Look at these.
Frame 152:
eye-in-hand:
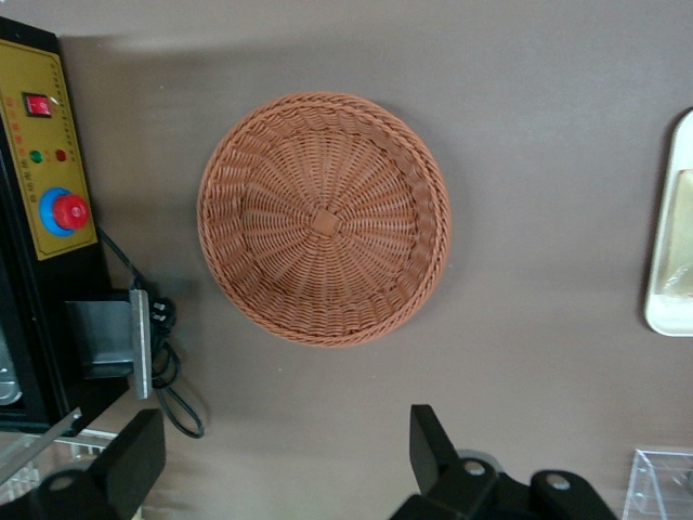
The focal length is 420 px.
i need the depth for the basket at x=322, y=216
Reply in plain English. Judging by eye, the basket at x=322, y=216 is 510 mm from the camera.
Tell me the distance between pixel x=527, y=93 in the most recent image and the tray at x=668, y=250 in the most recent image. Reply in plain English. Straight-line distance, pixel x=527, y=93 in the most recent image to the tray at x=668, y=250 in the most recent image: 244 mm.
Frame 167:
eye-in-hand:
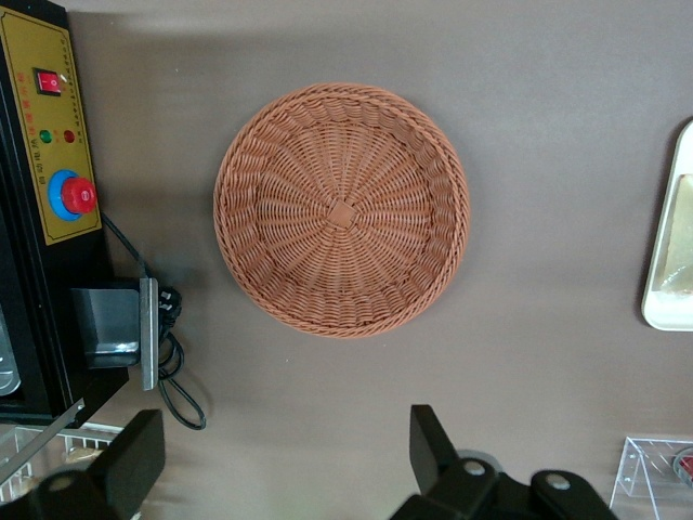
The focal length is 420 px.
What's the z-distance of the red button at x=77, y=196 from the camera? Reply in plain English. The range from the camera to the red button at x=77, y=196 is 470 mm.
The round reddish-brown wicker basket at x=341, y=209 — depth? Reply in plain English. From the viewpoint of this photo, the round reddish-brown wicker basket at x=341, y=209 is 514 mm away.
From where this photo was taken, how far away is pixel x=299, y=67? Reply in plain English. From the viewpoint of this photo, pixel x=299, y=67 is 486 mm away.
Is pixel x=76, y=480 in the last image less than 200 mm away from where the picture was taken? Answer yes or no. Yes
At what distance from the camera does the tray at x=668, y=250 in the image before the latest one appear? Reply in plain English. The tray at x=668, y=250 in the image before the latest one appears at a camera distance of 481 mm.
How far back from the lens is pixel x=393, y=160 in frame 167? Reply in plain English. The range from the camera to pixel x=393, y=160 in frame 167 is 494 mm.
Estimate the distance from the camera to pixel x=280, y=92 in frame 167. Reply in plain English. The depth of pixel x=280, y=92 in frame 167 is 495 mm.
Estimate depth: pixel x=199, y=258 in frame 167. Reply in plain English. Judging by eye, pixel x=199, y=258 in frame 167 is 565 mm from the camera.
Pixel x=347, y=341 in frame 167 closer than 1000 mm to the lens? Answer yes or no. Yes
